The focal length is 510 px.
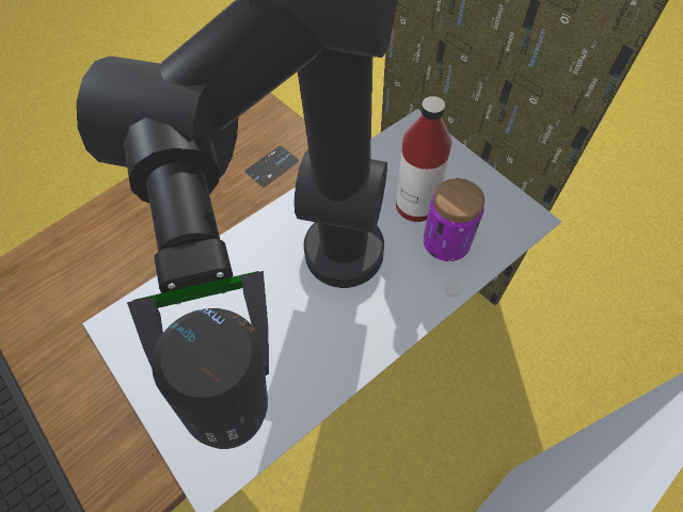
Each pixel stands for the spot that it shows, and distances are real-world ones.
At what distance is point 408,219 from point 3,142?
186.2 centimetres

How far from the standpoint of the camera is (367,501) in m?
1.315

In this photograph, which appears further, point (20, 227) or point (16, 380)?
point (20, 227)

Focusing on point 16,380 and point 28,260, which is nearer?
point 16,380

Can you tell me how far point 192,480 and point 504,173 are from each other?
91.4 centimetres

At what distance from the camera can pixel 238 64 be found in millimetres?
406

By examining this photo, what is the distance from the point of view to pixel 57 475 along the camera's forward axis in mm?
647

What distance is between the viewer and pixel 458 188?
0.727 m

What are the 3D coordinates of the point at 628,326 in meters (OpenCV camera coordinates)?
(0.864, 0.214, 1.542)

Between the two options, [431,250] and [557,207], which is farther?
[557,207]

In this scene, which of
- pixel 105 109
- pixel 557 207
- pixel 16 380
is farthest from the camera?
pixel 557 207

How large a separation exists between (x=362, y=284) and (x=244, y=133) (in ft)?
1.264

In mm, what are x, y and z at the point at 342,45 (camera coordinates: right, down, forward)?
(0, -169, 410)

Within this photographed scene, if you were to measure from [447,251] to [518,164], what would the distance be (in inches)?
18.55

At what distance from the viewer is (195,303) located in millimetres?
778

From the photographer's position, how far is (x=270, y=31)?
397mm

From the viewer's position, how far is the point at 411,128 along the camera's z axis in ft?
2.344

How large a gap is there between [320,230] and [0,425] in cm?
49.8

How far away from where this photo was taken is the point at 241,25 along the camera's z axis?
39.8 centimetres

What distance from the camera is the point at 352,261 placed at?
0.769m

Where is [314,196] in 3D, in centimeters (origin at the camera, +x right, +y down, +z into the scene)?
(-3.4, -7.4, 63.7)

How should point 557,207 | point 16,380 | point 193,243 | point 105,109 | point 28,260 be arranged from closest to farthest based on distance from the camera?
point 193,243 → point 105,109 → point 16,380 → point 28,260 → point 557,207

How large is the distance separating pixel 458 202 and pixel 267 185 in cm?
34.7
